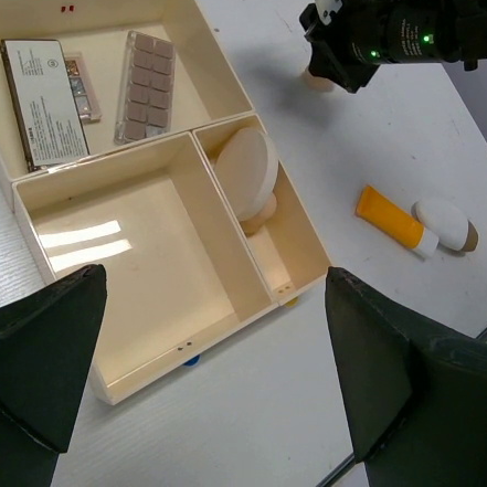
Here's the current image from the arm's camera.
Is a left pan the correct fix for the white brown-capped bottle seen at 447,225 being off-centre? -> no
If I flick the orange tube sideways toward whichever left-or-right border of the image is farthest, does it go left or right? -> left
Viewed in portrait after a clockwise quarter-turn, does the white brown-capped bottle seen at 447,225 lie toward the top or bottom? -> bottom
